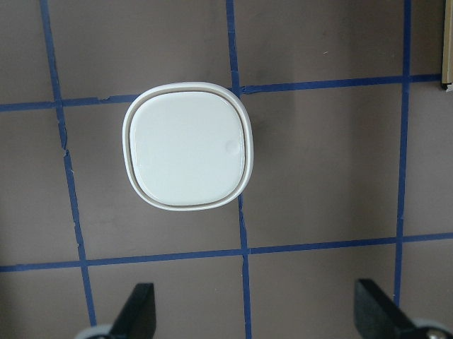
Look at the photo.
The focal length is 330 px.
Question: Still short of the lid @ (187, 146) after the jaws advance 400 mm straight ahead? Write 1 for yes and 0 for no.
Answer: 0

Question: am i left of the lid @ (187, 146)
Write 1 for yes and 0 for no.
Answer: 0

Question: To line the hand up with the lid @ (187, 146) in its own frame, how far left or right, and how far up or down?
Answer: 53 mm left, 66 mm up

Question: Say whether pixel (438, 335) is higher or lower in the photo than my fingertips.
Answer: lower

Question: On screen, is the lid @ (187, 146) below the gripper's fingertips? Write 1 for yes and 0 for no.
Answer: 0

